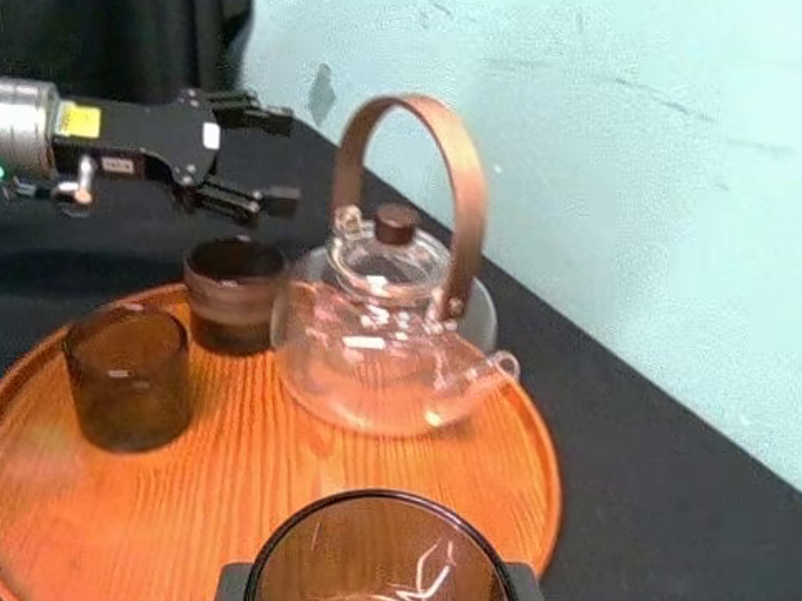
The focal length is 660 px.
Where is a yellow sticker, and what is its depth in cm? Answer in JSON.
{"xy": [77, 120], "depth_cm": 39.2}
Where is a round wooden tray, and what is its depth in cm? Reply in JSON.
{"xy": [103, 548], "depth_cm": 31.7}
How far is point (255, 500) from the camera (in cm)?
35.2
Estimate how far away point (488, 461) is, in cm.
39.1
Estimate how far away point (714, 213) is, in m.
0.425
